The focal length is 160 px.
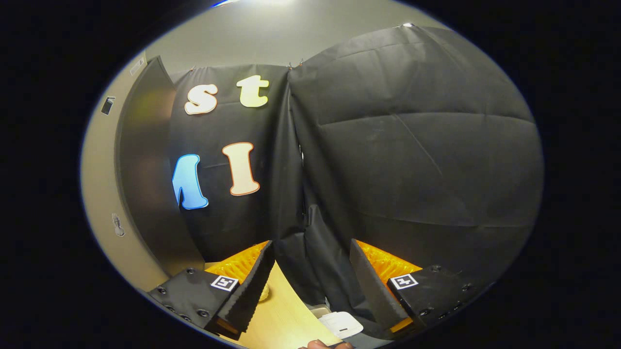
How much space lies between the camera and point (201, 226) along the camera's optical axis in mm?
589

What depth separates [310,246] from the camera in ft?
2.570

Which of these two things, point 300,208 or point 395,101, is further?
point 300,208

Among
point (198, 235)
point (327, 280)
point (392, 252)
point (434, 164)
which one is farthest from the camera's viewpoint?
point (327, 280)

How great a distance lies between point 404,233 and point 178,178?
90.2 centimetres

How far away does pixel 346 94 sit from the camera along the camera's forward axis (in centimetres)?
49.2

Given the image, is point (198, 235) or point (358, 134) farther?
point (198, 235)

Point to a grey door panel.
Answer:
(145, 169)

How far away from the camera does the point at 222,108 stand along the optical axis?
0.613m

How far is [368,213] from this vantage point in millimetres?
490

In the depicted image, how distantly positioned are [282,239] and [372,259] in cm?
81.4

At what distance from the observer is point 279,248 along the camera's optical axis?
32.60 inches

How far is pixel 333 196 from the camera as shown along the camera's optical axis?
2.041ft

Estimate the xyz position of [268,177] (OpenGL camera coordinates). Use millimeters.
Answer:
(-224, 3, -792)

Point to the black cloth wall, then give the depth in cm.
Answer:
(413, 160), 36.2 cm

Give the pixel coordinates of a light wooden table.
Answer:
[281, 310]

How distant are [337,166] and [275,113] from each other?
511mm

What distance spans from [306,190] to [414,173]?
0.543 meters

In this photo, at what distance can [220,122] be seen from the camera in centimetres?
62.0

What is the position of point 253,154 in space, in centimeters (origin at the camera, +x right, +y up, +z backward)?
(-29.1, 13.3, -73.5)
